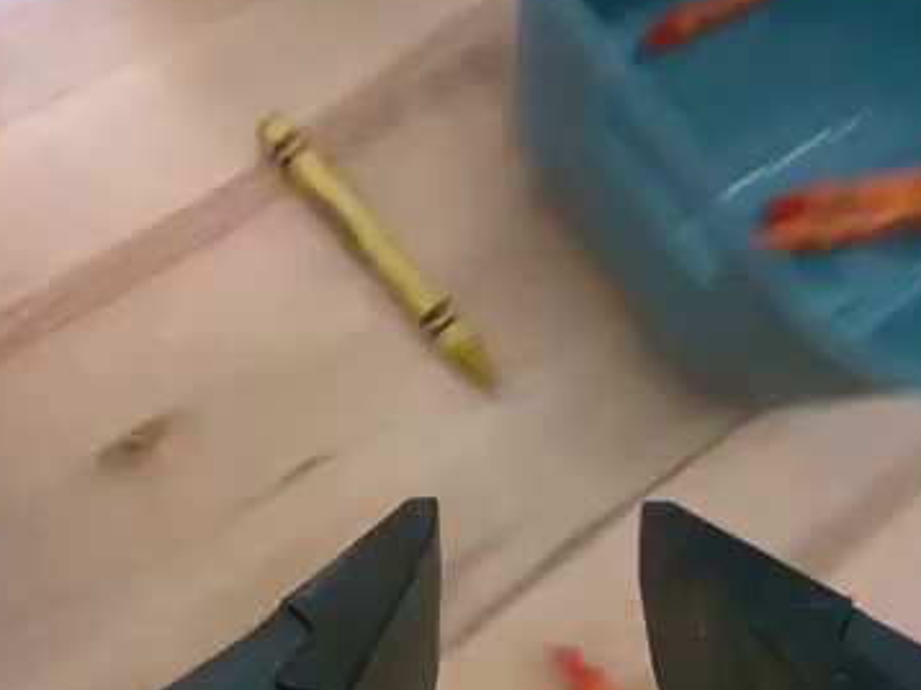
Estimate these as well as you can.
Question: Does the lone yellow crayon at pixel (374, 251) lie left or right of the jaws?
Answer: left

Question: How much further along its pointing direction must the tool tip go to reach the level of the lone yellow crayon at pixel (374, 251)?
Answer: 12 centimetres

